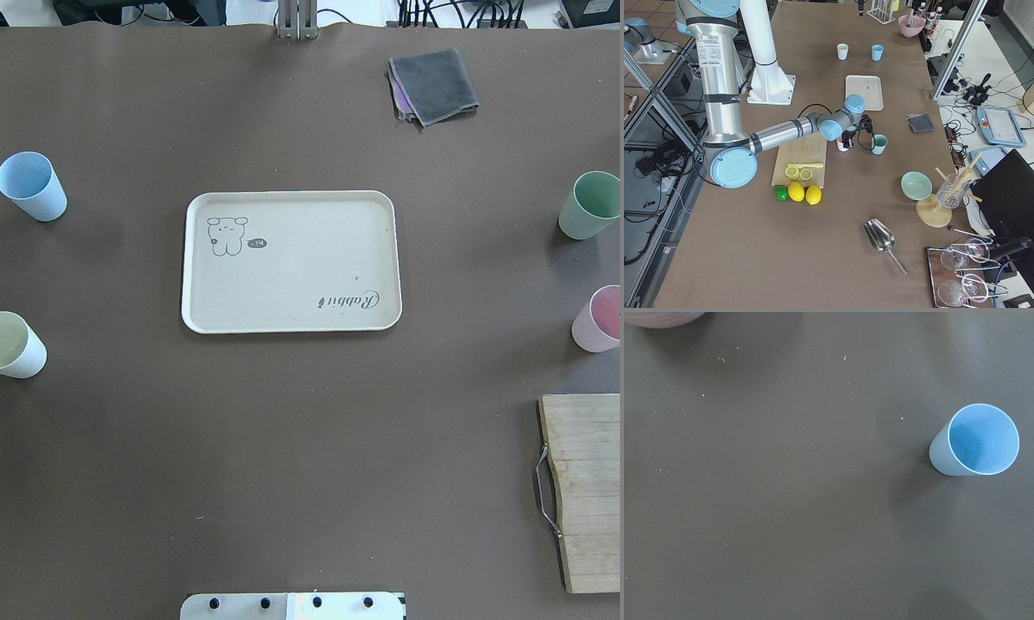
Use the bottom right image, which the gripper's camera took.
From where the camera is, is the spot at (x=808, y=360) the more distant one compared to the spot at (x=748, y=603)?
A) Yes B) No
A
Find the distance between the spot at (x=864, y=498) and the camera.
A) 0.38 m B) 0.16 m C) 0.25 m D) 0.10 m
A
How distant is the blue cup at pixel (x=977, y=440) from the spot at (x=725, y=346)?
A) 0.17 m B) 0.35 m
B
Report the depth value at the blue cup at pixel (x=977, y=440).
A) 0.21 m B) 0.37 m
B
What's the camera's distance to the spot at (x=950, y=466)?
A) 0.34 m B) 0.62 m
A
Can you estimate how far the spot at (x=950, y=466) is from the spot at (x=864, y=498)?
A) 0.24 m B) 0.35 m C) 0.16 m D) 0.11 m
D
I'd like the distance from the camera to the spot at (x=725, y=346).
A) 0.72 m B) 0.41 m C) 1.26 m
B
